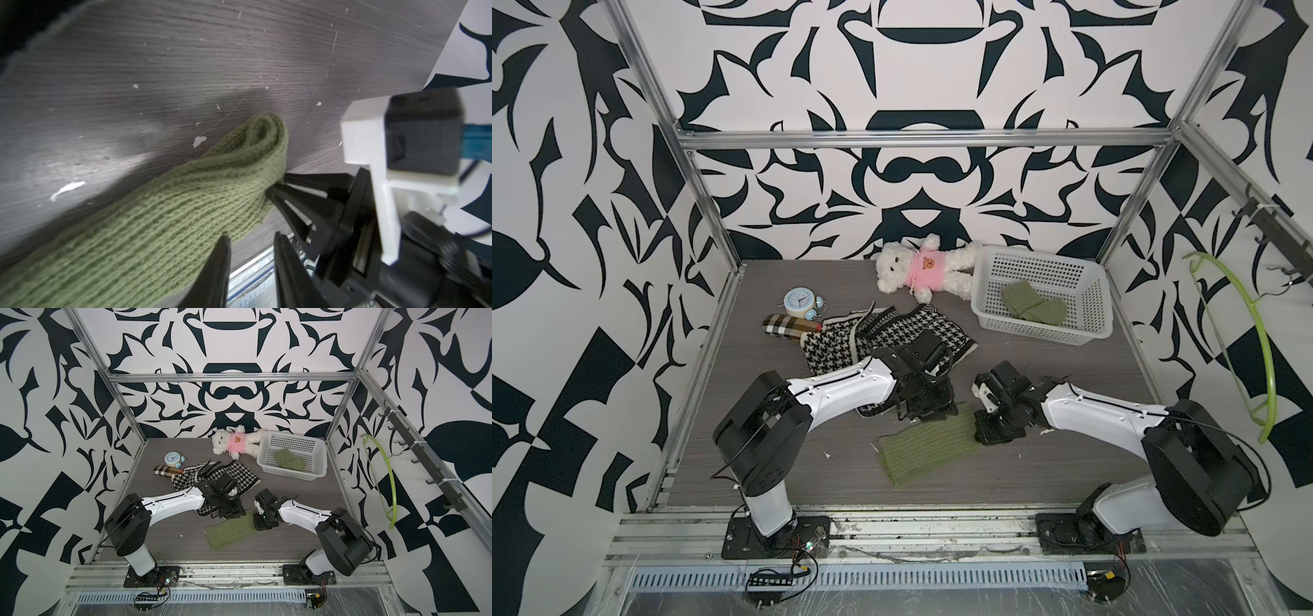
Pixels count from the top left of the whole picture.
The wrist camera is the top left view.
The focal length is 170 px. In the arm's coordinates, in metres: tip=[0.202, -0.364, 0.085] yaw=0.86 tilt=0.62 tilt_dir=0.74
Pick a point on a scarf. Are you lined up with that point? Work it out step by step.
Scarf: at (159, 213)
Spot straight below the gripper: (214, 194)
Error right in the picture ≈ -0.036 m
Error up in the picture ≈ -0.002 m
Picture right, in the arm's axes = (cos(yaw), sin(yaw)) = (cos(0.86), sin(0.86)) = (0.652, 0.758)
Picture up, in the arm's axes = (-sin(yaw), cos(yaw)) = (-0.758, 0.652)
Move = error right × picture right + error up × picture up = -0.036 × (0.652, 0.758) + (-0.002) × (-0.758, 0.652) = (-0.022, -0.029) m
New position = tip + move = (0.202, -0.364) + (-0.022, -0.029) = (0.180, -0.393) m
Distance to move = √((-0.022)² + (-0.029)²) = 0.036 m
Lined up (within 0.02 m)? 0.036 ≥ 0.02, so no
